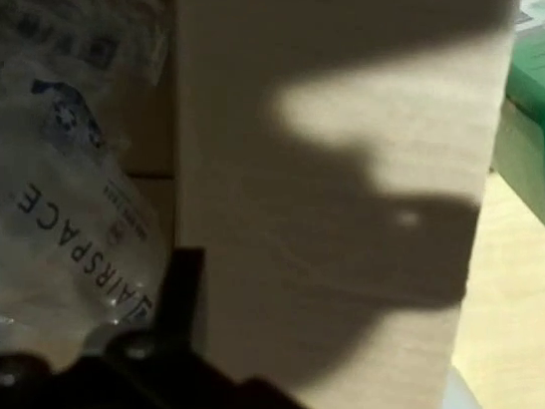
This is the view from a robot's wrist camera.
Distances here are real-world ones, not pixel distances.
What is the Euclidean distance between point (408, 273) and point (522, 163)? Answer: Approximately 161 mm.
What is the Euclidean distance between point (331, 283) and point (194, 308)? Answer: Approximately 90 mm.
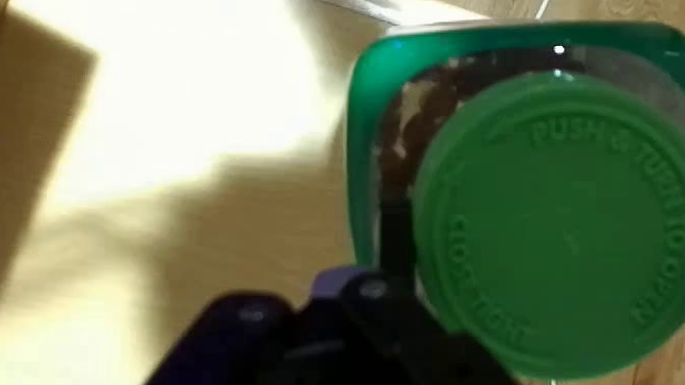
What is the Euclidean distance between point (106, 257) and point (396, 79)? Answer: Approximately 391 mm.
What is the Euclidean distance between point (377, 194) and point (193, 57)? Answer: Approximately 360 mm.
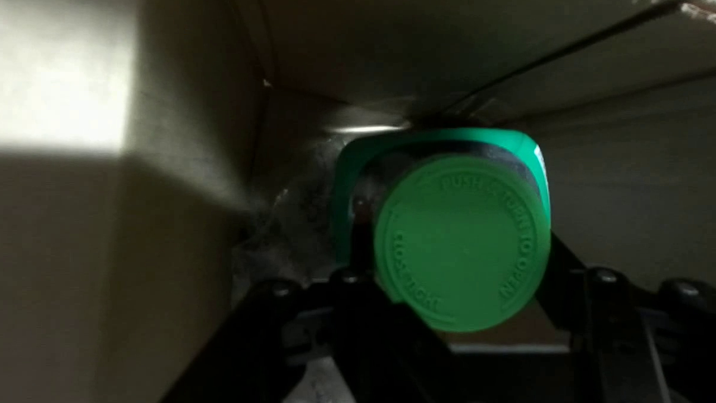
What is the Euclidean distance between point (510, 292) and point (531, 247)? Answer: Approximately 16 mm.
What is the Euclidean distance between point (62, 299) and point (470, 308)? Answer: Approximately 110 mm.
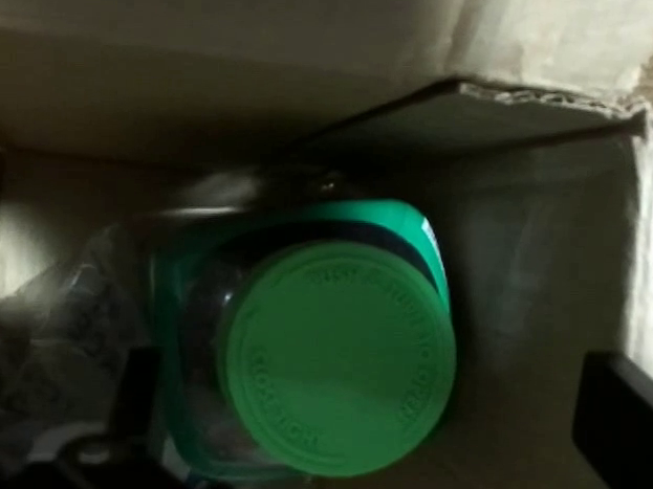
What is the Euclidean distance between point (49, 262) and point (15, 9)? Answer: Approximately 179 mm.
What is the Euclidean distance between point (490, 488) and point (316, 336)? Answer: Approximately 65 mm.
